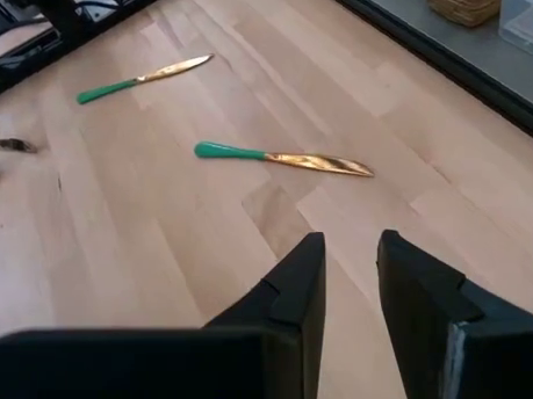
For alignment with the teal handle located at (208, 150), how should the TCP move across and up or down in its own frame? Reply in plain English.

To line the gripper up with the teal handle located at (208, 150) in its own frame, it should move 14.6 cm to the left and 6.4 cm down.

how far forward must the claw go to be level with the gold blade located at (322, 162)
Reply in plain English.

The along-axis distance from the fingertips to the gold blade located at (322, 162) works out to 31.8 cm.

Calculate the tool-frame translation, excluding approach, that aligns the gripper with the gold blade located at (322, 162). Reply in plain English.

The sideways and vertical offset from the gripper's axis to the gold blade located at (322, 162) is 0.3 cm to the left and 6.6 cm down.

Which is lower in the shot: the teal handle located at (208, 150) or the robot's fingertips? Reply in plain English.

The robot's fingertips are lower in the shot.

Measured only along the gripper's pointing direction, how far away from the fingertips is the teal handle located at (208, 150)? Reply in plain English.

Only counting the approach direction, the teal handle located at (208, 150) is forward of the fingertip plane by 36.7 cm.

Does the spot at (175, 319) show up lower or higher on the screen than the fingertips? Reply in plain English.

In the shot, the spot at (175, 319) appears lower than the fingertips.

